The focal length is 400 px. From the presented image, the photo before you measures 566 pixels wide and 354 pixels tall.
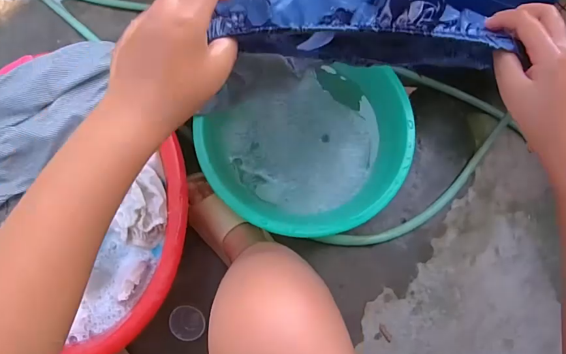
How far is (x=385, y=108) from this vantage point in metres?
0.704

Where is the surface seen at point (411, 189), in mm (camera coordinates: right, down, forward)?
(263, 26, 793)

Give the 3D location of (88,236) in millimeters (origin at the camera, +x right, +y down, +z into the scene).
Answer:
(-120, 37, 227)

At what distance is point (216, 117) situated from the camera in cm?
66.9

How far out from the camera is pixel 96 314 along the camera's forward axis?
60.3 centimetres

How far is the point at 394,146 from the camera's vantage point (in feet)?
2.269

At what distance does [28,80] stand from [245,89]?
40.3 cm

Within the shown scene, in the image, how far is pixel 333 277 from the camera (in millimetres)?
749

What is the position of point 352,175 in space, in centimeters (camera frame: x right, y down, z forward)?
(12.8, -0.2, 73.4)

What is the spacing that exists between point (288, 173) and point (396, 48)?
41.6 centimetres

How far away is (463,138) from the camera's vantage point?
0.811 m

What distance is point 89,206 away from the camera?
0.224 metres

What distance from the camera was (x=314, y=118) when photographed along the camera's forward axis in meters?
0.738

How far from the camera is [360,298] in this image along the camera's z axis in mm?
737
